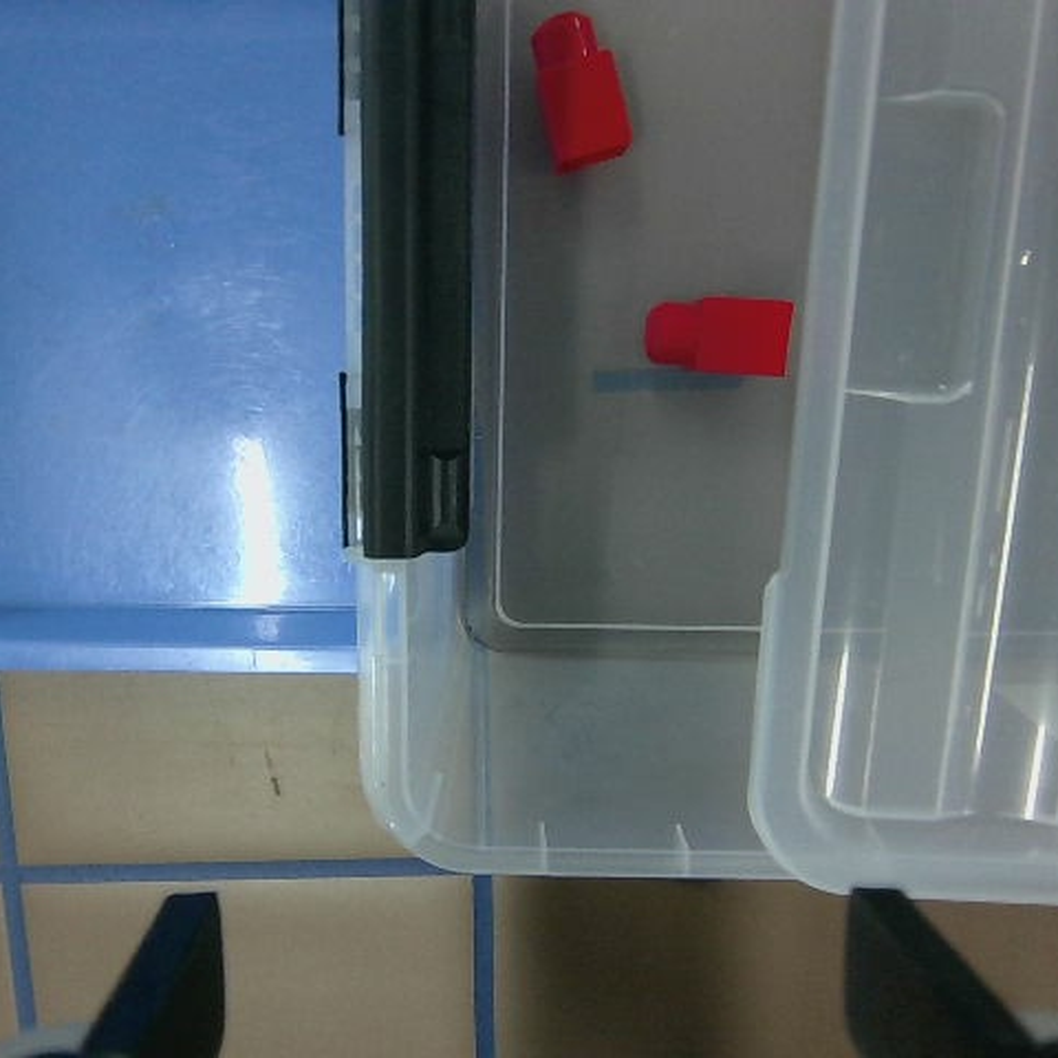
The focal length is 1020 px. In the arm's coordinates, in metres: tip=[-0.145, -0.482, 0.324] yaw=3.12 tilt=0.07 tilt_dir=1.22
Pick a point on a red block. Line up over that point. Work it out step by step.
Red block: at (580, 87)
Spot straight below the gripper: (504, 537)
Offset right in the picture: about 0.031 m
Offset up in the picture: about 0.191 m
Picture right, in the arm's axes = (cos(yaw), sin(yaw)) = (cos(3.12), sin(3.12)) = (-1.000, 0.022)
Picture up, in the arm's axes = (-sin(yaw), cos(yaw)) = (-0.022, -1.000)
Move = offset right * picture right + offset up * picture up = 0.031 * (-1.000, 0.022) + 0.191 * (-0.022, -1.000) = (-0.035, -0.190) m
Goal = tip + move = (-0.145, -0.482) + (-0.035, -0.190) = (-0.180, -0.672) m
Distance to move = sqrt((-0.035)^2 + (-0.190)^2) = 0.193 m
Lined up already (within 0.02 m)? 0.193 >= 0.02, so no
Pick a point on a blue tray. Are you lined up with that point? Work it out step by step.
Blue tray: at (87, 192)
Spot straight below the gripper: (504, 537)
Offset right in the picture: about -0.186 m
Offset up in the picture: about 0.158 m
Picture right, in the arm's axes = (cos(yaw), sin(yaw)) = (cos(3.12), sin(3.12)) = (-1.000, 0.022)
Picture up, in the arm's axes = (-sin(yaw), cos(yaw)) = (-0.022, -1.000)
Move = offset right * picture right + offset up * picture up = -0.186 * (-1.000, 0.022) + 0.158 * (-0.022, -1.000) = (0.183, -0.162) m
Goal = tip + move = (-0.145, -0.482) + (0.183, -0.162) = (0.038, -0.644) m
Distance to move = sqrt(0.183^2 + (-0.162)^2) = 0.244 m
Lined up (within 0.02 m)? 0.244 >= 0.02, so no
